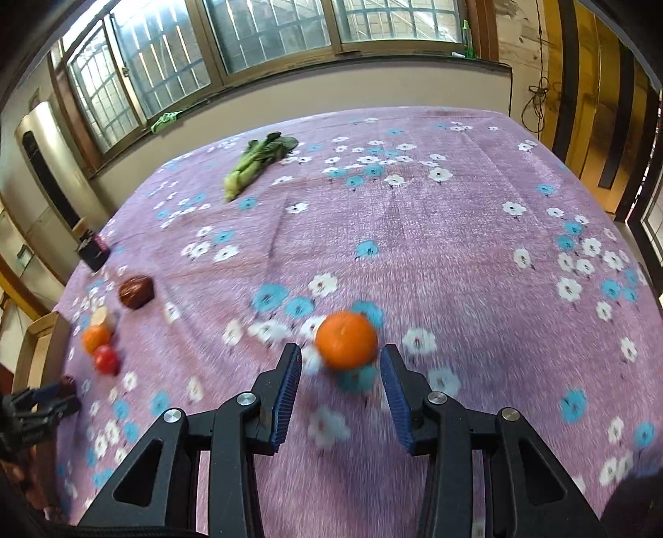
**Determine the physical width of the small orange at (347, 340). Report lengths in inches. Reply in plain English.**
The true width of the small orange at (347, 340) is 1.3 inches.

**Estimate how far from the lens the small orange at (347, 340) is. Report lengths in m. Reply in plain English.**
From where the picture was taken, the small orange at (347, 340) is about 0.130 meters away.

